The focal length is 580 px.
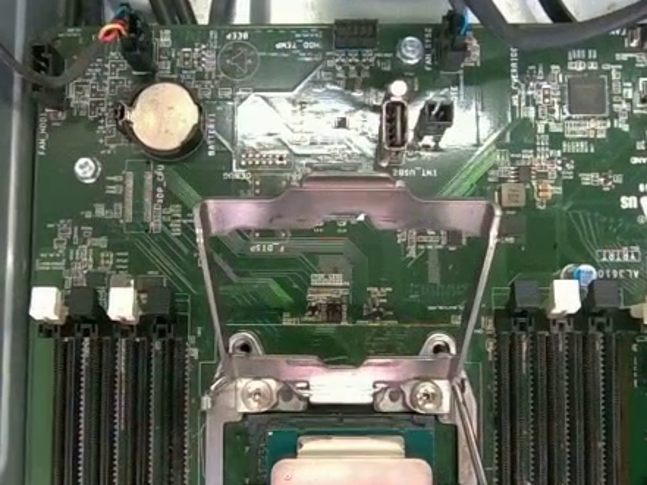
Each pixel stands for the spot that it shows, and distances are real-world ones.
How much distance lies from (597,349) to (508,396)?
2.8 cm

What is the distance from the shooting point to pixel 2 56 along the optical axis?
0.148 metres

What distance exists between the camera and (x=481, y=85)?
175mm

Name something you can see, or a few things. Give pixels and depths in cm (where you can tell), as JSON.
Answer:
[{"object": "cpu cover", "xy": [349, 205], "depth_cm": 17.0}, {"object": "coin battery", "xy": [165, 116], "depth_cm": 16.8}, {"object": "thin wire locking lever", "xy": [471, 441]}]

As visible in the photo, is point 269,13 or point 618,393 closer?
point 618,393

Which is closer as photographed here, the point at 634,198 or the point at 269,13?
the point at 634,198

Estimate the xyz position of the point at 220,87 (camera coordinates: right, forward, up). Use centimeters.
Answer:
(-3.0, 17.5, 4.6)

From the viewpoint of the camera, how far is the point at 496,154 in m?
0.172

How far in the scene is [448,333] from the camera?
0.165 meters

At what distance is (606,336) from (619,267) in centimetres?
2.2

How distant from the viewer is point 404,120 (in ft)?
0.526

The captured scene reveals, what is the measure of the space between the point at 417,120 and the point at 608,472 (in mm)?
113

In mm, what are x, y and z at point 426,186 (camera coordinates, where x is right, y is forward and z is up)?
(30, 171, 16)

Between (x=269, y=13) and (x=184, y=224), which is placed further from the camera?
(x=269, y=13)

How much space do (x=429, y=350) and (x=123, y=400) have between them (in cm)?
8.7

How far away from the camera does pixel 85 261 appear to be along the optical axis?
16.9 centimetres

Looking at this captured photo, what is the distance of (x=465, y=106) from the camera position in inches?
6.86

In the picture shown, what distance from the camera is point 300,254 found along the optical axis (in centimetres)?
16.8
